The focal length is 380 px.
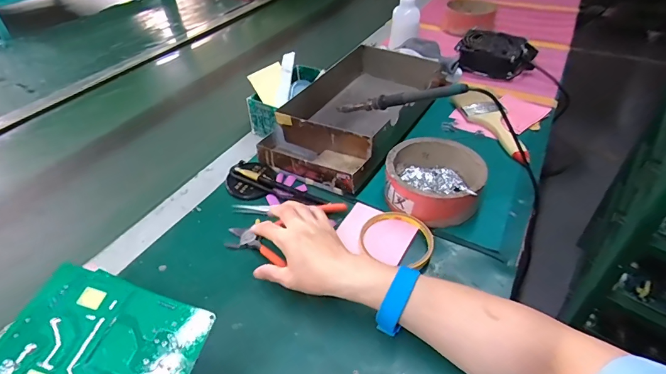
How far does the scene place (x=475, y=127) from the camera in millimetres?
629

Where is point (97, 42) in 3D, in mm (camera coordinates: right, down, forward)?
(-588, -360, 958)

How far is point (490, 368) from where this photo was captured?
322 mm

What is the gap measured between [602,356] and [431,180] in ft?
0.90

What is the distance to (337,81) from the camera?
0.68 m

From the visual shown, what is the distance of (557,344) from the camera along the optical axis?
12.15 inches

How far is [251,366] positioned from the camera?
36.0 centimetres

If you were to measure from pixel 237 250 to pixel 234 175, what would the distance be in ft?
0.41

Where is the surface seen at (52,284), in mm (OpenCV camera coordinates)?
(-190, 66, 260)

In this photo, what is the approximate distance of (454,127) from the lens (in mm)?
627

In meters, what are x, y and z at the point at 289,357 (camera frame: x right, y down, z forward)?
(-0.041, 0.162, 0.364)

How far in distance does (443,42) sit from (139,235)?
2.145ft

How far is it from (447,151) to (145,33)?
0.89m

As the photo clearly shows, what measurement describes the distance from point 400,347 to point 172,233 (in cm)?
30.0

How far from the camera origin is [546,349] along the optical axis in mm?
305

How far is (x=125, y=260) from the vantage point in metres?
0.44

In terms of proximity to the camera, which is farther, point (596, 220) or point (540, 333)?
point (596, 220)

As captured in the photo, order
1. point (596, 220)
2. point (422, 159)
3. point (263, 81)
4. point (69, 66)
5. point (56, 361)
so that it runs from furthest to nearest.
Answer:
point (596, 220), point (69, 66), point (263, 81), point (422, 159), point (56, 361)

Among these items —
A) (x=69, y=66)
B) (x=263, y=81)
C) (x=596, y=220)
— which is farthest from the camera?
(x=596, y=220)

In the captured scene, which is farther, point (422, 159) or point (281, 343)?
point (422, 159)

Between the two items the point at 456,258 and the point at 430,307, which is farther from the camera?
the point at 456,258

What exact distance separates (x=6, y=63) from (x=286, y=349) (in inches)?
38.31

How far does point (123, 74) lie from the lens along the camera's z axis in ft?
2.78
